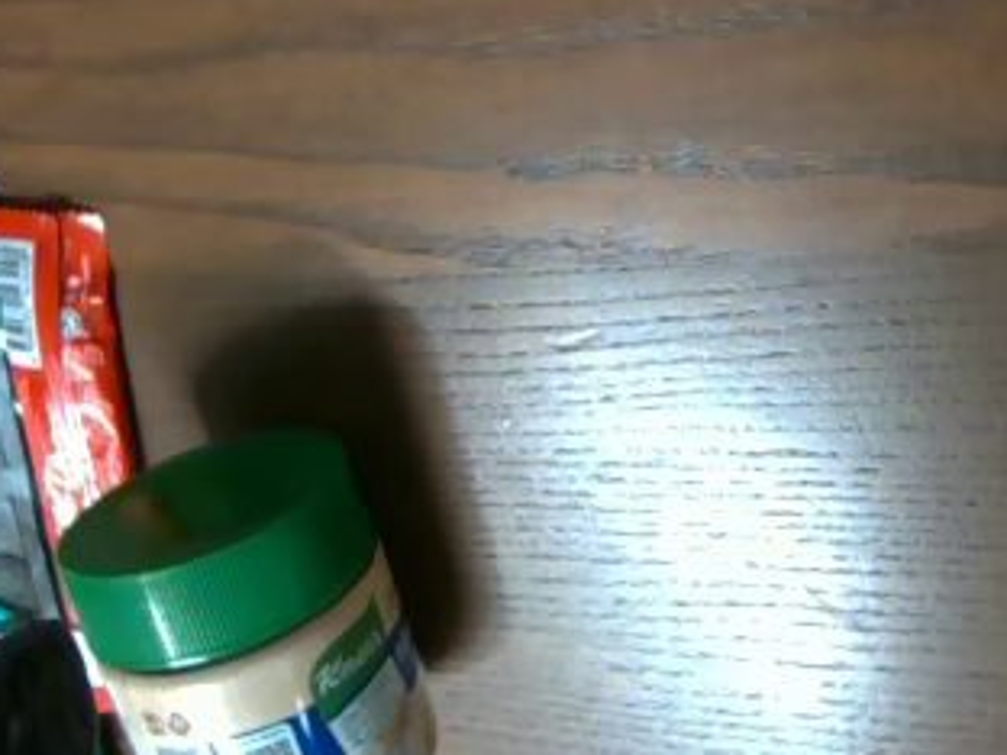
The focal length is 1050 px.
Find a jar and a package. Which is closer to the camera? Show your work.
Jar: at (224, 559), depth ≈ 21.1 cm
Package: at (43, 237), depth ≈ 25.4 cm
Comparison: 21.1 < 25.4
Closer: jar
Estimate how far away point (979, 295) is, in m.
0.208
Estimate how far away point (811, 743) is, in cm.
25.9
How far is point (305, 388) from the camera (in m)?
0.259
